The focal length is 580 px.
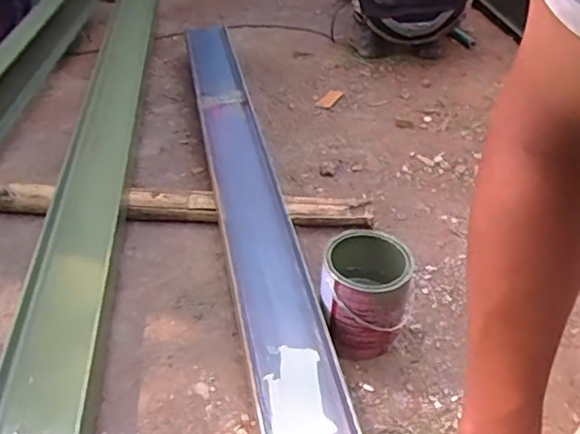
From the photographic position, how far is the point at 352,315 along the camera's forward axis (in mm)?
1036

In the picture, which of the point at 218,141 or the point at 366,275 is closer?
the point at 366,275

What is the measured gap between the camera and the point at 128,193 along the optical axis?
1.44 meters

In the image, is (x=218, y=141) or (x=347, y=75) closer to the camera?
(x=218, y=141)

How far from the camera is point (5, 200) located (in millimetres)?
1441

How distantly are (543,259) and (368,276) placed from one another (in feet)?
2.66

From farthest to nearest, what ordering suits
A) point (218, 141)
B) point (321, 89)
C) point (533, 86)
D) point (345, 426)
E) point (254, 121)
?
point (321, 89)
point (254, 121)
point (218, 141)
point (345, 426)
point (533, 86)

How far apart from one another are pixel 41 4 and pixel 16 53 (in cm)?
35.0

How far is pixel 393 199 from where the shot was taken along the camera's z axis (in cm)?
152.9

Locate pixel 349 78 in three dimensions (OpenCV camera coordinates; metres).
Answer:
(0.217, -0.504, 2.085)

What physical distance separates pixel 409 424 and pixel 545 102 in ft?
2.58

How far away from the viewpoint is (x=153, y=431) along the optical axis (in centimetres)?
99.1

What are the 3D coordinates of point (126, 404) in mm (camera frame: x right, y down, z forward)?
(-299, 345, 1057)

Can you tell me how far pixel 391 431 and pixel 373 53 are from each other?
1.69m

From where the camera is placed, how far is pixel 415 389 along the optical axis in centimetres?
105.8

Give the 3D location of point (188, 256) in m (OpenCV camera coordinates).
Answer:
(-0.232, 0.091, 1.320)

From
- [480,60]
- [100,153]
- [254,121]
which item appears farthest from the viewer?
[480,60]

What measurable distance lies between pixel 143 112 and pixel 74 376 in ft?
3.38

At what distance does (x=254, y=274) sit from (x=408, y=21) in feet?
4.20

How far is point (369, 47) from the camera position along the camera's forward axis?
7.634 feet

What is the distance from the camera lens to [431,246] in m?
1.37

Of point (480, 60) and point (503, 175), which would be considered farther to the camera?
point (480, 60)

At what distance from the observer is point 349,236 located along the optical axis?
1.10 metres
